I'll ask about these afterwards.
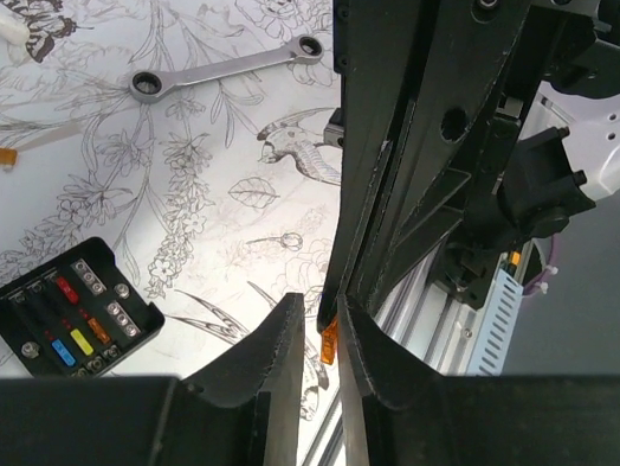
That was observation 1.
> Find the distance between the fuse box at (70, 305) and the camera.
330 mm
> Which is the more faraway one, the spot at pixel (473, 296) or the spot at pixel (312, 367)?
The spot at pixel (473, 296)
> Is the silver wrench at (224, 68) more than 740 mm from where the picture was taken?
No
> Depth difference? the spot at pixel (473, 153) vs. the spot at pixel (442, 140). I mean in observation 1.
30 mm
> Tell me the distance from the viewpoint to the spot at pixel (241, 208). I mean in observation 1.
440 mm
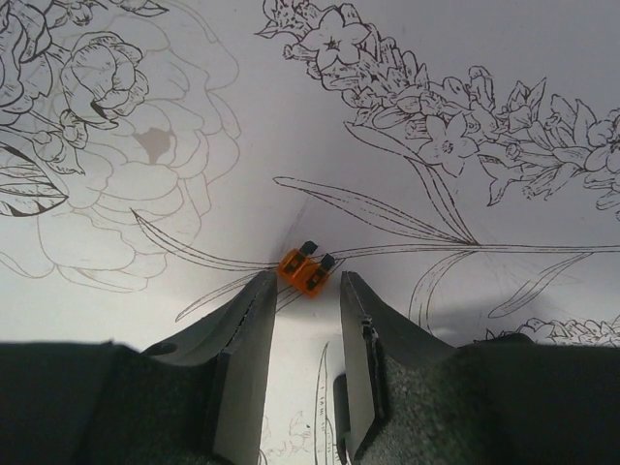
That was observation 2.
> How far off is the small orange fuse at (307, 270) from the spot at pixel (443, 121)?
75 mm
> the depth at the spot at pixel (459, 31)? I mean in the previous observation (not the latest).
126 mm
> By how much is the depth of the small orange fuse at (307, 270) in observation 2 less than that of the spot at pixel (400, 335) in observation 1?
302 mm
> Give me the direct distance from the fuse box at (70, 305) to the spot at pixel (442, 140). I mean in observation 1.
294 mm
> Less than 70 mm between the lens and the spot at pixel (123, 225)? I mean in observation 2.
No
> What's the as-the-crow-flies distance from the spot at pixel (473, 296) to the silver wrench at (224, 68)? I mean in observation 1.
359 mm
